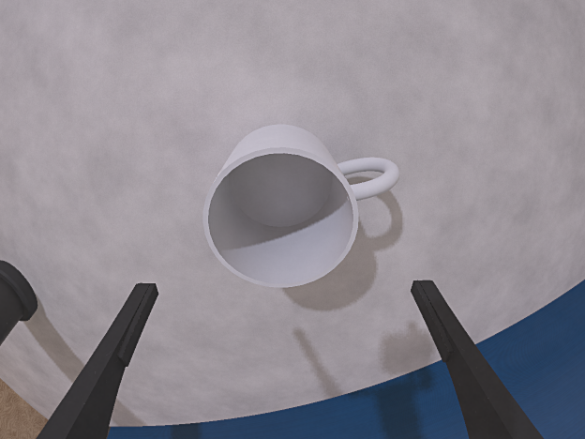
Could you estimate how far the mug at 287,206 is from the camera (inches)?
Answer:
9.7
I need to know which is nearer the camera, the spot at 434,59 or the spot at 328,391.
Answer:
spot at 434,59
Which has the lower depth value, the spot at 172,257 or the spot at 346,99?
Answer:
spot at 346,99
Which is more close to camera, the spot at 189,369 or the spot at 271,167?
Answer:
spot at 271,167
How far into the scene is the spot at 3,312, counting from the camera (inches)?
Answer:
9.3
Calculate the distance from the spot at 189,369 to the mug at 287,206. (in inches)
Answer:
10.1
